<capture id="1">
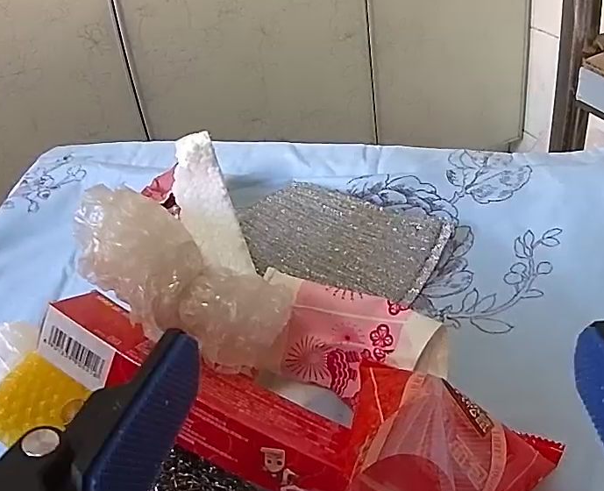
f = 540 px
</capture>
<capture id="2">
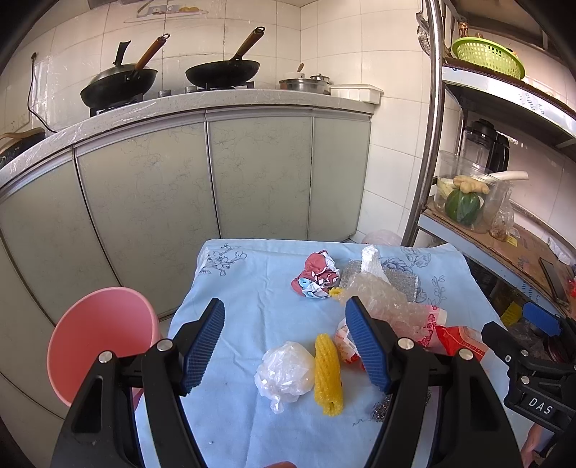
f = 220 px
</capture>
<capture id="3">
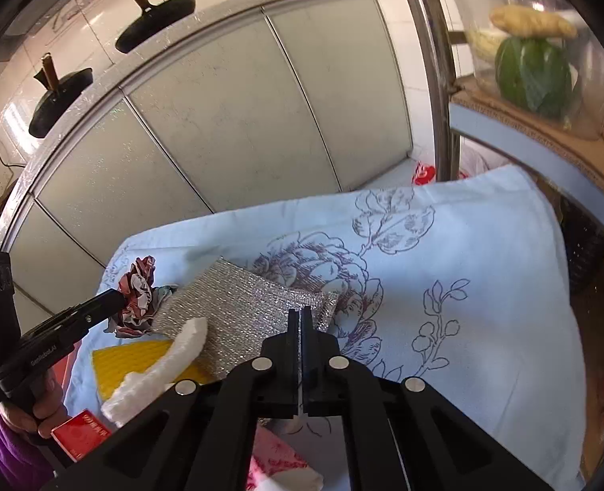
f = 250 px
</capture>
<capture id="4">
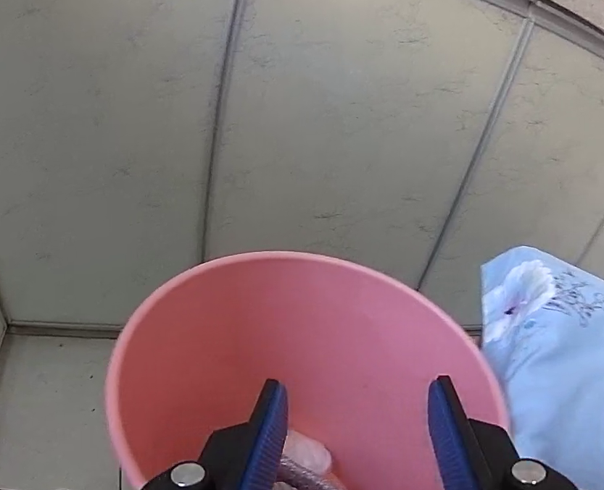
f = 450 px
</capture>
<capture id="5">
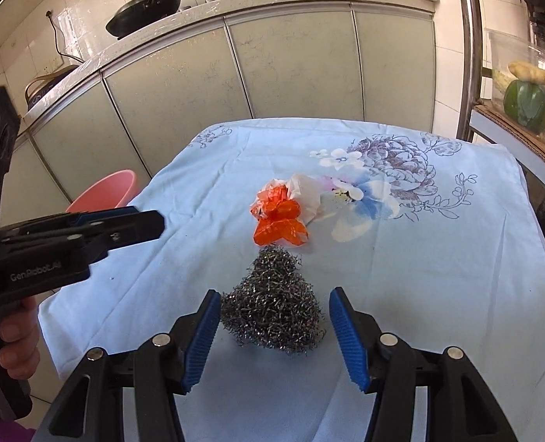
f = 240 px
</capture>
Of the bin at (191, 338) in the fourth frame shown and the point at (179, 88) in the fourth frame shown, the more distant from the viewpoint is the point at (179, 88) in the fourth frame shown.
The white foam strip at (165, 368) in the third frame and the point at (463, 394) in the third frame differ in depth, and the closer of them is the point at (463, 394) in the third frame.
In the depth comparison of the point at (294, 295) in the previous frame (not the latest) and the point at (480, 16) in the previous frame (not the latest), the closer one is the point at (294, 295) in the previous frame (not the latest).
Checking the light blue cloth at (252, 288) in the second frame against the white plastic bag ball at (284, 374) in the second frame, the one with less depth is the white plastic bag ball.
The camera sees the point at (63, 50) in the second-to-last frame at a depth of 0.462 meters.
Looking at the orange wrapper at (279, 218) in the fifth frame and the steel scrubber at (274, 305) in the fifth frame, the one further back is the orange wrapper.
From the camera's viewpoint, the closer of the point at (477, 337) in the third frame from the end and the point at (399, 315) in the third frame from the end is the point at (477, 337) in the third frame from the end.
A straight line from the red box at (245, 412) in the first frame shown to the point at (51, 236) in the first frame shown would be 0.266 meters long.
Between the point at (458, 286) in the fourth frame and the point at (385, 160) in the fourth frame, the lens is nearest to the point at (385, 160) in the fourth frame.
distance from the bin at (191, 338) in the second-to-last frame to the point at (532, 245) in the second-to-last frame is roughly 0.744 meters
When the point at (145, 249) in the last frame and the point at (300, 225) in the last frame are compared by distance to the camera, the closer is the point at (300, 225) in the last frame.
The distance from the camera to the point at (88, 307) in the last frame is 0.190 meters.
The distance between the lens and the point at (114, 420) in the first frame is 0.085 meters.
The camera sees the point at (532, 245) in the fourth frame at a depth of 0.804 meters.
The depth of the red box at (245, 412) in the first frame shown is 0.191 meters.
